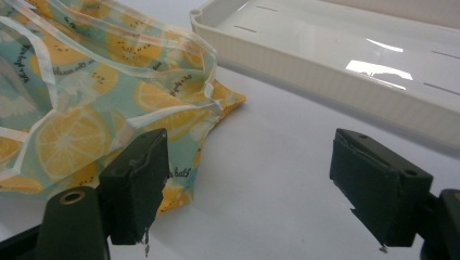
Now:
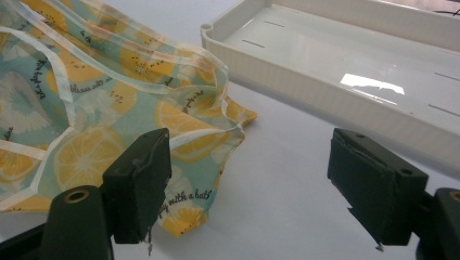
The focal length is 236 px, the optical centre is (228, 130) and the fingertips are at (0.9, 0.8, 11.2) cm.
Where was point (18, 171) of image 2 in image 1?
[5, 154]
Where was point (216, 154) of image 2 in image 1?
[194, 131]
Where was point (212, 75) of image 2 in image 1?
[200, 58]
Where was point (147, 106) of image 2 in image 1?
[127, 86]
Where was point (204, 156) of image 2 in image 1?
[183, 134]
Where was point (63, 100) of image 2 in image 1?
[46, 82]
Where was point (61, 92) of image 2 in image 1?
[43, 74]
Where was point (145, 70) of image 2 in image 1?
[133, 56]
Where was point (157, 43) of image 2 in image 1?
[144, 26]
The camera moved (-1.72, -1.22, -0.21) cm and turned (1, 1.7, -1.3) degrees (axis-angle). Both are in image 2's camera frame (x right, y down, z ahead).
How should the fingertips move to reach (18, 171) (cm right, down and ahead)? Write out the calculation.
Same point in image 1: (5, 154)
Lens distortion: small
Without the rotation = (5, 154) rotated by (-1, -1.7, 1.3) degrees = (-10, 154)
Parallax in x = -10 - 18 = -28 px
Pixels from centre = -10 - 228 = -238 px
Depth = (focal length * move right - pixels from centre * move ahead) / parallax = (236 * (-1.72) - (-238) * (-0.21)) / (-28) = (-405.92 - 49.98) / (-28) = -455.9 / (-28) = 16.3 cm
Right of the camera = (x - centre x) * depth / focal length = (18 - 228) * 16.3 / 236 = -14.5 cm
Down from the camera = (y - centre y) * depth / focal length = (171 - 130) * 16.3 / 236 = 2.8 cm
From the fingertips = (right, down, depth) - fingertips = (-14.5, 2.8, 16.3) - (0.9, 0.8, 11.2) = (-15.4, 2.0, 5.1) cm
Would the fingertips close on that exact spot? no
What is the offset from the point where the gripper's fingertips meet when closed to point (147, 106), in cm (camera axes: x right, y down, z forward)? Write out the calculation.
Same point in image 1: (127, 86)
Lens distortion: small
Without the rotation = (127, 86) rotated by (-1, -1.7, 1.3) degrees = (120, 87)
Parallax in x = 120 - 147 = -27 px
Pixels from centre = 120 - 228 = -108 px
Depth = (focal length * move right - pixels from centre * move ahead) / parallax = (236 * (-1.72) - (-108) * (-0.21)) / (-27) = (-405.92 - 22.68) / (-27) = -428.6 / (-27) = 15.9 cm
Right of the camera = (x - centre x) * depth / focal length = (147 - 228) * 15.9 / 236 = -5.5 cm
Down from the camera = (y - centre y) * depth / focal length = (106 - 130) * 15.9 / 236 = -1.6 cm
From the fingertips = (right, down, depth) - fingertips = (-5.5, -1.6, 15.9) - (0.9, 0.8, 11.2) = (-6.4, -2.4, 4.7) cm
Would the fingertips close on that exact spot? no
